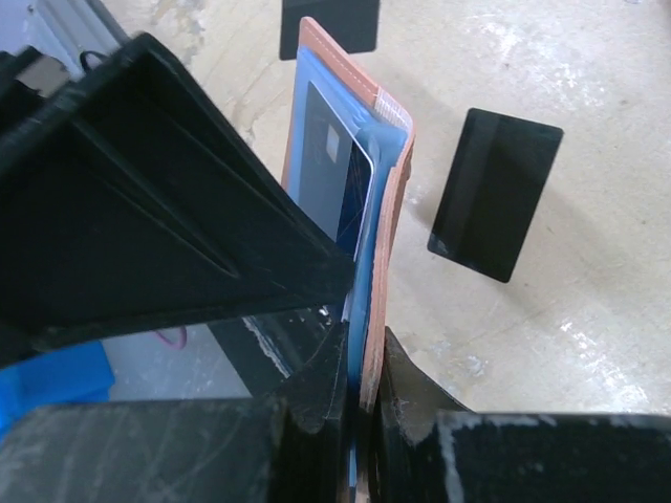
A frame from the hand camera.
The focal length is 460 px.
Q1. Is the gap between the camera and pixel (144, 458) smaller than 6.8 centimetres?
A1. yes

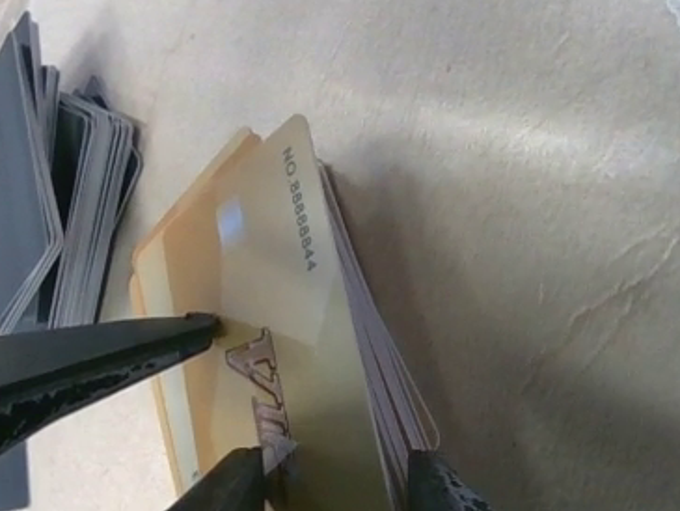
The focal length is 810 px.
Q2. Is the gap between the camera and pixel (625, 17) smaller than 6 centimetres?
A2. no

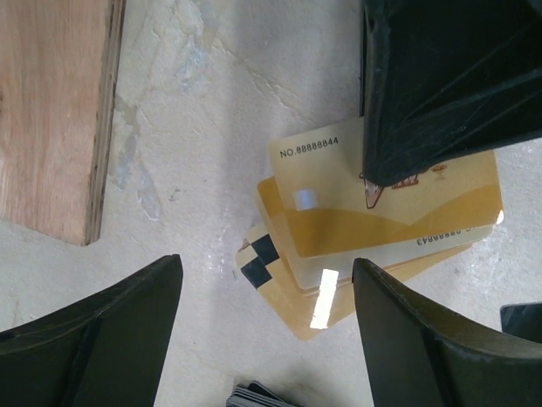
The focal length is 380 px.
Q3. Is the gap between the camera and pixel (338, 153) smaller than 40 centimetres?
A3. yes

